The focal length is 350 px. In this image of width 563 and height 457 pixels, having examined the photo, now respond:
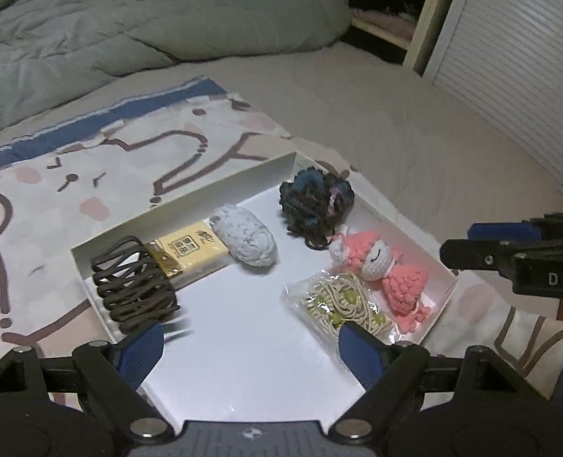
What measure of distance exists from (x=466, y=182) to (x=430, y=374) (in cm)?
67.4

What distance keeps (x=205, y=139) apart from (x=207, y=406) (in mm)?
392

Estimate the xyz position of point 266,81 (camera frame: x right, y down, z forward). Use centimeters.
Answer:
(-2.9, -33.5, 74.6)

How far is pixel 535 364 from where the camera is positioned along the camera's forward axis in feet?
1.00

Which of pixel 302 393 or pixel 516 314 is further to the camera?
pixel 516 314

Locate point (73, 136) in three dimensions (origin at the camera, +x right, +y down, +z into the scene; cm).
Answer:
(-32.9, -15.2, 47.1)

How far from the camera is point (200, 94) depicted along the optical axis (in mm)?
627

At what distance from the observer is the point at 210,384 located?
10.89 inches

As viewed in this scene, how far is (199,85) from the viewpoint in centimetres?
65.3

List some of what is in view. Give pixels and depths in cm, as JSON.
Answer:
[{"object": "dark blue-and-brown yarn scrunchie", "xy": [317, 204], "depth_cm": 39.5}, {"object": "yellow packet", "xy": [192, 253], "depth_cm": 33.9}, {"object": "white box", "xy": [209, 199], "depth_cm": 39.8}, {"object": "pink crocheted doll", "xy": [387, 269], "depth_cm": 36.5}, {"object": "pale grey yarn ball", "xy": [248, 241], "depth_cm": 34.9}]

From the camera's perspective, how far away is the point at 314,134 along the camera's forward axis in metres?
0.63

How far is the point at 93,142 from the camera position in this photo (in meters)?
0.46

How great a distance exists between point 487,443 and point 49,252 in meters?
0.41

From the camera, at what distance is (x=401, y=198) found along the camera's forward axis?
0.56 metres

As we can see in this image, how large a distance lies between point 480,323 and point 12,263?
553mm

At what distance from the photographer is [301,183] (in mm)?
416

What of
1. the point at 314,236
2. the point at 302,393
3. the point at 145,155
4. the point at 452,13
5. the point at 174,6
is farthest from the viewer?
the point at 452,13

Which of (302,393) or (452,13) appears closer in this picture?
(302,393)
